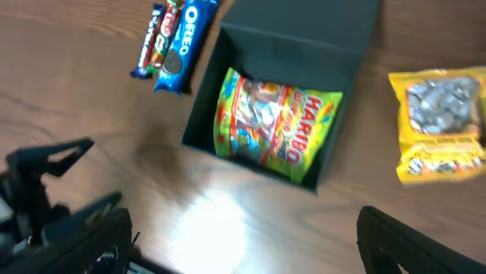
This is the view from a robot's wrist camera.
Estimate the gripper-frame move that brings the fingertips to the Oreo pack at pixel [186, 48]. 9.4 centimeters to the left, 3.3 centimeters up and 36.3 centimeters forward.
For the next grasp on the yellow snack packet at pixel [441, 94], shift left or shift right? Right.
What forward distance along the gripper's pointing direction separates the fingertips from the yellow snack packet? 23.1 centimeters.
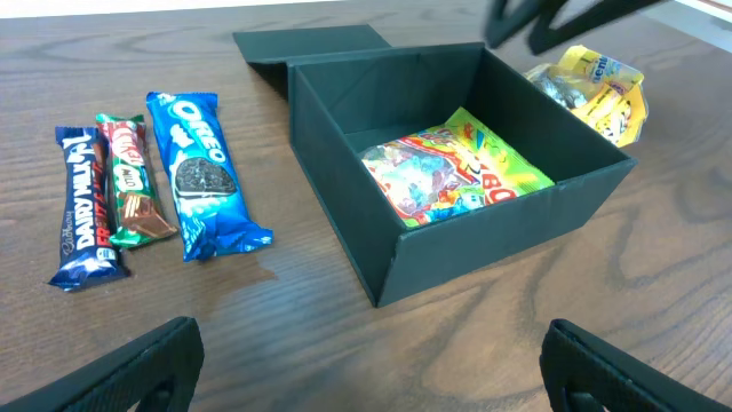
For the next grasp on the Oreo pack at pixel [220, 232], shift left or shift right? Left.
What forward distance along the gripper's pointing direction separates the fingertips from the Oreo pack at pixel [220, 232]? 13.3 centimeters.
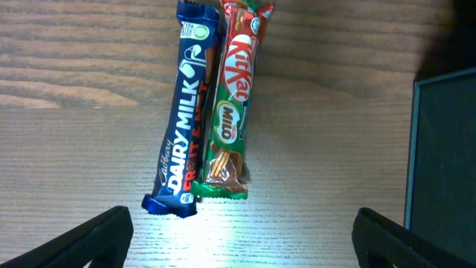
For the next grasp on the KitKat Milo bar at pixel [219, 183], shift left or shift right? Left.
What forward distance along the gripper's pointing direction separates the fingertips from the KitKat Milo bar at pixel [219, 183]? 5.8 centimeters.
